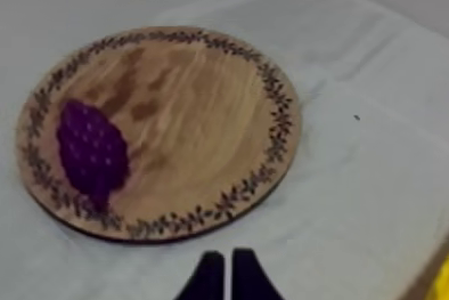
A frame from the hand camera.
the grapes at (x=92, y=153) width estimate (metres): 0.064
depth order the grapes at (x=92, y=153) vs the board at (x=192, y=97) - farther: board
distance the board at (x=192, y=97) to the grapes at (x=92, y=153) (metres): 0.146
